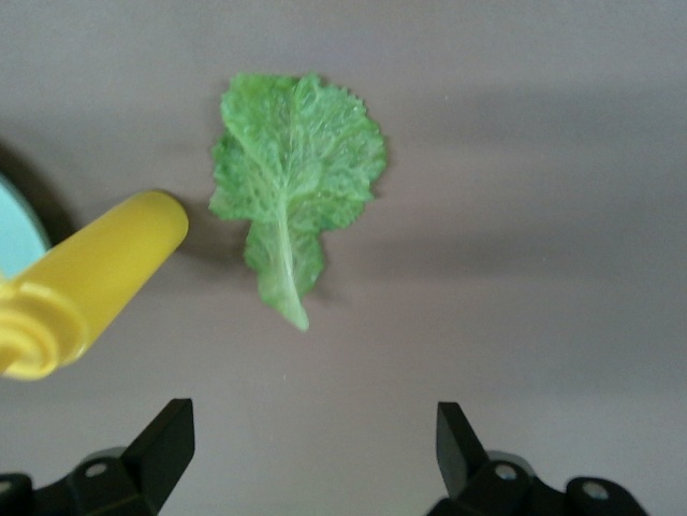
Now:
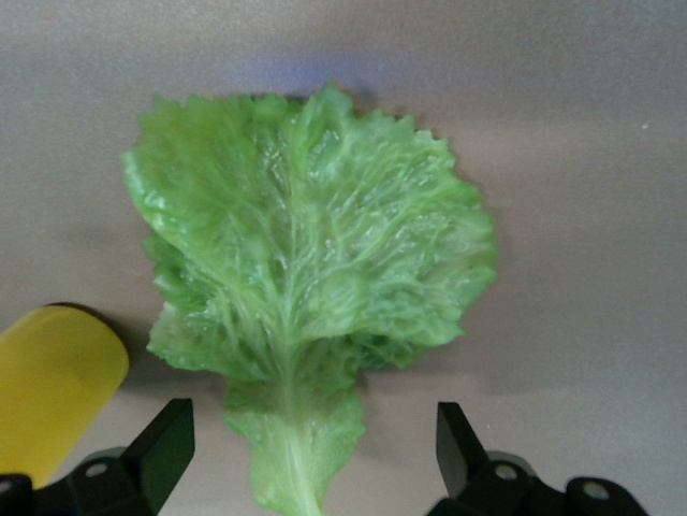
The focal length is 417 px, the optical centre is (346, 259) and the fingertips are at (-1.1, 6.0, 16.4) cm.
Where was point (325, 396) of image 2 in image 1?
[302, 241]
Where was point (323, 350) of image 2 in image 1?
[302, 213]
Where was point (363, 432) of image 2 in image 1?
[322, 269]
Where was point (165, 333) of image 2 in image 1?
[218, 201]
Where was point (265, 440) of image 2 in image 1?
[269, 261]
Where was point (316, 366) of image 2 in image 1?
[298, 220]
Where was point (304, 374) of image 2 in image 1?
[292, 223]
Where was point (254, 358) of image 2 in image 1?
[268, 209]
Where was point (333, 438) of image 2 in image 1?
[306, 266]
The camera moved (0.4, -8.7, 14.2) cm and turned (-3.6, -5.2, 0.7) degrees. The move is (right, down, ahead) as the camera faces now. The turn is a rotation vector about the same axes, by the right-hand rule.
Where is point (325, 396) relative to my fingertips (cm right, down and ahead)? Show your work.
Same point in image 1: (302, 241)
Lens distortion: small
Corrected for the turn = (302, 241) rotated by (3.6, 5.2, -0.7) degrees = (340, 215)
Parallax in y = 215 - 396 = -181 px
Pixels from centre = 215 - 259 = -44 px
Depth = (focal length * move down - pixels from centre * move ahead) / parallax = (417 * (-8.7) - (-44) * 14.2) / (-181) = (-3627.9 - (-624.8)) / (-181) = -3003.1 / (-181) = 16.6 cm
Right of the camera = (x - centre x) * depth / focal length = (325 - 346) * 16.6 / 417 = -0.8 cm
Down from the camera = (y - centre y) * depth / focal length = (396 - 259) * 16.6 / 417 = 5.5 cm
From the fingertips = (right, down, depth) - fingertips = (-0.8, 5.5, 16.6) - (-1.1, 6.0, 16.4) = (0.3, -0.5, 0.2) cm
Between the fingers? yes
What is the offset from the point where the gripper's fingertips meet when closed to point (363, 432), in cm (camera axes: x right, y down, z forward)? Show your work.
Same point in image 1: (322, 269)
Lens distortion: small
Corrected for the turn = (322, 269) rotated by (3.6, 5.2, -0.7) degrees = (360, 243)
Parallax in y = 243 - 432 = -189 px
Pixels from centre = 243 - 259 = -16 px
Depth = (focal length * move down - pixels from centre * move ahead) / parallax = (417 * (-8.7) - (-16) * 14.2) / (-189) = (-3627.9 - (-227.2)) / (-189) = -3400.7 / (-189) = 18.0 cm
Right of the camera = (x - centre x) * depth / focal length = (363 - 346) * 18.0 / 417 = 0.7 cm
Down from the camera = (y - centre y) * depth / focal length = (432 - 259) * 18.0 / 417 = 7.5 cm
From the fingertips = (right, down, depth) - fingertips = (0.7, 7.5, 18.0) - (-1.1, 6.0, 16.4) = (1.8, 1.5, 1.6) cm
Between the fingers? maybe
